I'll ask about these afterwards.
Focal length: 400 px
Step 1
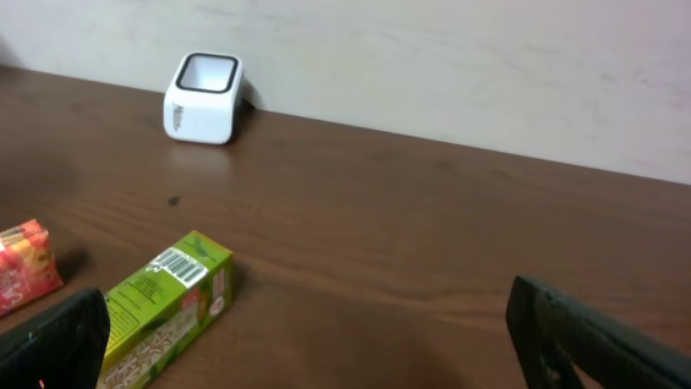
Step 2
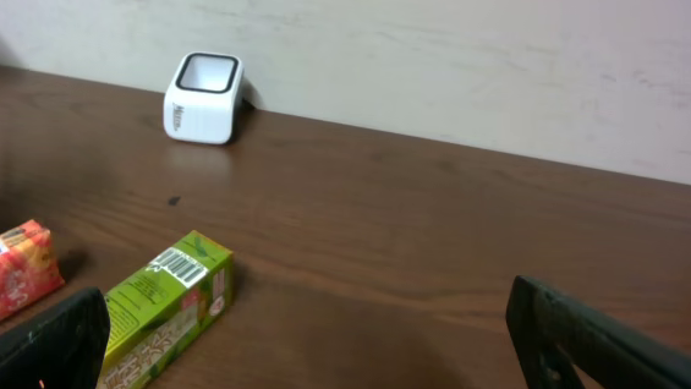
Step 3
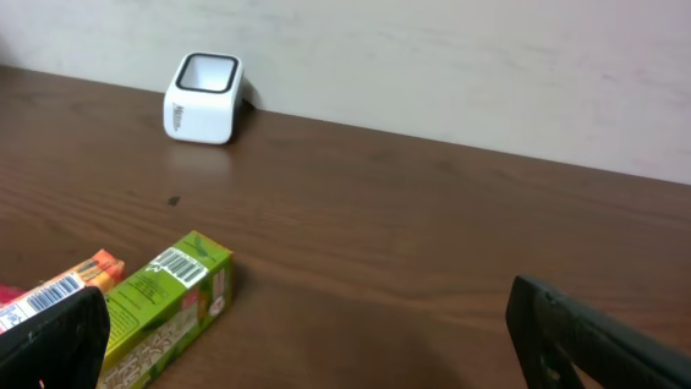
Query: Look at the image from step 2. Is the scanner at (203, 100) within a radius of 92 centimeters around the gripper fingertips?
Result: yes
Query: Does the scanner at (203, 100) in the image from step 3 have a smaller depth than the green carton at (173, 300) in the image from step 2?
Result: no
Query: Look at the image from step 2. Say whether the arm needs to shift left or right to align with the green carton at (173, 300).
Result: left
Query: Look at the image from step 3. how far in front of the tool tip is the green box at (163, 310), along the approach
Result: about 9.4 centimeters
